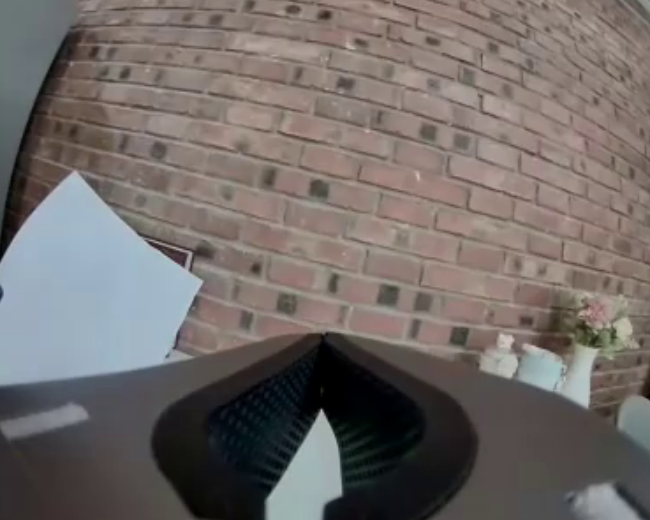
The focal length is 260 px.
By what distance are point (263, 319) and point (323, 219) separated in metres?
0.233

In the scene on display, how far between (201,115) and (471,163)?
592mm

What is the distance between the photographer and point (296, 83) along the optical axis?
473 mm

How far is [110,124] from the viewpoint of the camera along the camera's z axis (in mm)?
473

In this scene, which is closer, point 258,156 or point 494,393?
point 494,393

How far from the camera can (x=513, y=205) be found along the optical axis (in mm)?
514

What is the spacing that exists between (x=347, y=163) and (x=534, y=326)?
1.910ft

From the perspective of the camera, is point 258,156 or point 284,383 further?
point 258,156

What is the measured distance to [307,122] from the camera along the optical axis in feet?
1.591

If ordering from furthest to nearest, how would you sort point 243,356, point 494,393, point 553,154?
point 553,154 > point 243,356 > point 494,393

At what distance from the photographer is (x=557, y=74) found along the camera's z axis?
0.471 meters

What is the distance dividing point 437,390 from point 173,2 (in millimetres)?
890

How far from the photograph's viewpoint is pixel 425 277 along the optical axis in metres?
0.526

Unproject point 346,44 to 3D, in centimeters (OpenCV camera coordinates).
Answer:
(4.8, -46.7, 46.2)

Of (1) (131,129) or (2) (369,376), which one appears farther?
(1) (131,129)

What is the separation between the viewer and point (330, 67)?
47.0 centimetres

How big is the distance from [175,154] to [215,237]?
201mm

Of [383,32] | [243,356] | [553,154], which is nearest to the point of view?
[243,356]

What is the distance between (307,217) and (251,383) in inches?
17.76

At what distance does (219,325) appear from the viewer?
0.531 m

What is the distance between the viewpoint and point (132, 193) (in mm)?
495

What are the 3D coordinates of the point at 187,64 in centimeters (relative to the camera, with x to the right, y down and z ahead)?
(-32.1, -43.2, 46.0)

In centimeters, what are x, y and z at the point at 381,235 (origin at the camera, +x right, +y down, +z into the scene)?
(11.1, -4.7, 51.5)
